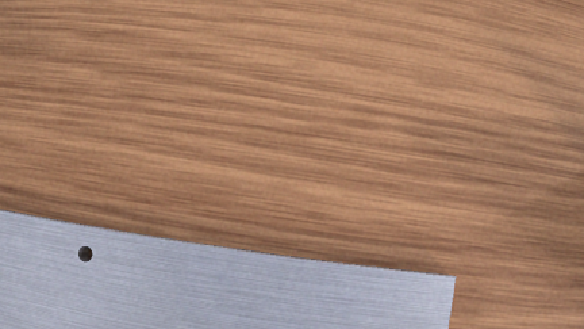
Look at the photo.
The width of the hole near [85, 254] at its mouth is 6 millimetres.
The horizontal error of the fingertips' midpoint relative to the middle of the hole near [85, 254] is 80 millimetres.
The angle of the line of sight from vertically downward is 8°.
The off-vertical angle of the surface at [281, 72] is 90°.
